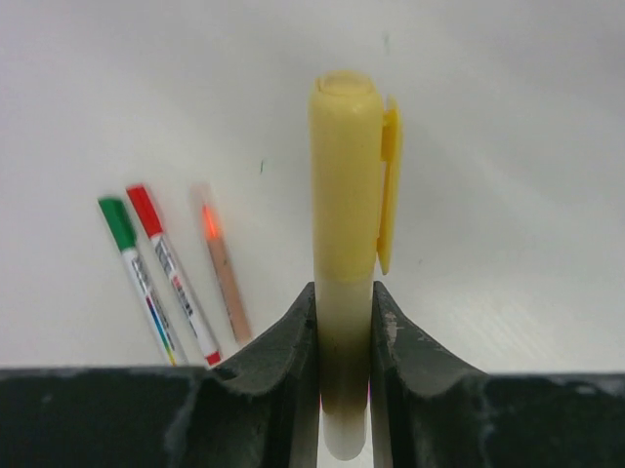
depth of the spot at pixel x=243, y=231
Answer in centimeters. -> 31.5 cm.
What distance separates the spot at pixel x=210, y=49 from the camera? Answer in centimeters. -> 32.9 cm.
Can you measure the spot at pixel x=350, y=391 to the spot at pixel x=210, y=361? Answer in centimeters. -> 21.1 cm.
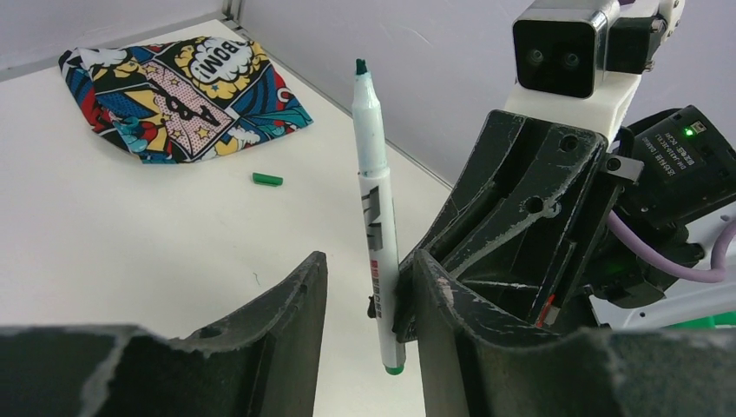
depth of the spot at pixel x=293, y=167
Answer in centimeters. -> 57.0 cm.
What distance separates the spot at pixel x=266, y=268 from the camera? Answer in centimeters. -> 45.6 cm.
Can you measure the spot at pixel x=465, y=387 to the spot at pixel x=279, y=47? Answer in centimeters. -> 83.4 cm.
